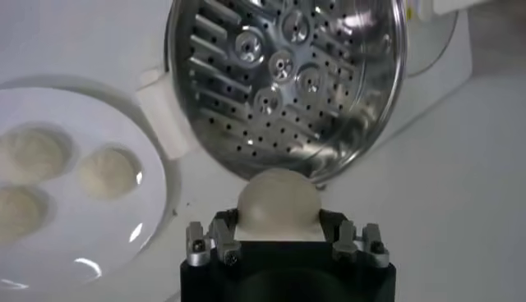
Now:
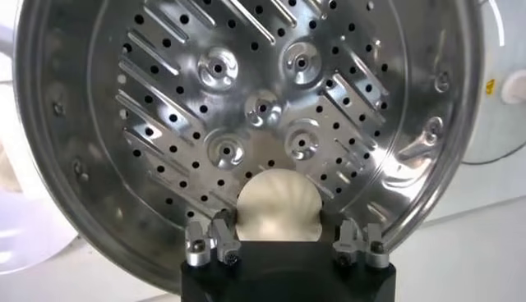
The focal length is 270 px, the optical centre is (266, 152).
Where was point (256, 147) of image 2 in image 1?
[283, 92]
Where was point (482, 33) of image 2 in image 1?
out of view
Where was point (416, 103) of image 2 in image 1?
[370, 33]
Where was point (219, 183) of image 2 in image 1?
[267, 125]
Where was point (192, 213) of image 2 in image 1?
[255, 152]
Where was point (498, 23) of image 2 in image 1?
out of view
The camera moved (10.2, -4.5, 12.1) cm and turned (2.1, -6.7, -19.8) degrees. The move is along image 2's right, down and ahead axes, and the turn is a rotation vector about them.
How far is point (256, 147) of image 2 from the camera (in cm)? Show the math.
Match in image 1: (283, 92)
Lens distortion: small
Corrected for the turn = (283, 92) rotated by (-2.1, 6.7, 19.8) degrees = (332, 116)
Parallax in x = 332 − 256 = 76 px
Pixels from centre = 332 − 266 = 66 px
Depth = (focal length × move right − pixels from centre × move ahead) ÷ parallax = (270 × 10.2 − 66 × 12.1) ÷ 76 = (2754 − 798.6) ÷ 76 = 1955.4 ÷ 76 = 25.7 cm
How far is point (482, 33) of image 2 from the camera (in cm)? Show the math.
Match in image 1: out of view, so can't triangulate
Depth by eye ≈ 17.8 cm
